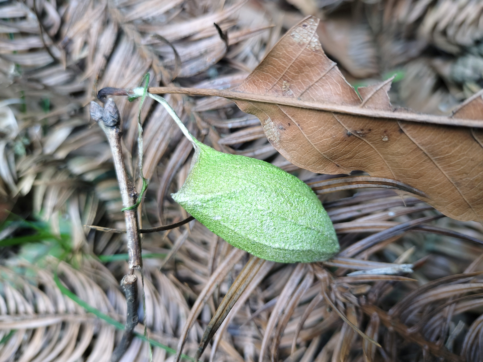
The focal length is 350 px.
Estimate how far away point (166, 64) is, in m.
0.096
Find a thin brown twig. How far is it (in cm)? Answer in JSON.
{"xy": [122, 179], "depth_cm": 7.3}
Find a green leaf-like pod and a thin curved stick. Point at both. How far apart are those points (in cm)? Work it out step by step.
Green leaf-like pod: at (256, 205), depth: about 7.2 cm
Thin curved stick: at (144, 230), depth: about 7.4 cm
Offset in the image plane: about 2.4 cm
Depth offset = 7.4 - 7.2 = 0.2 cm
Straight-line distance = sqrt(offset in the image plane^2 + depth offset^2) = sqrt(2.4^2 + 0.2^2) = 2.4 cm
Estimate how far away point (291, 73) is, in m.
0.071
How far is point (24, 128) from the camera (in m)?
0.100
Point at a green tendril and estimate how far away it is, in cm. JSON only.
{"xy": [140, 146], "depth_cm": 7.1}
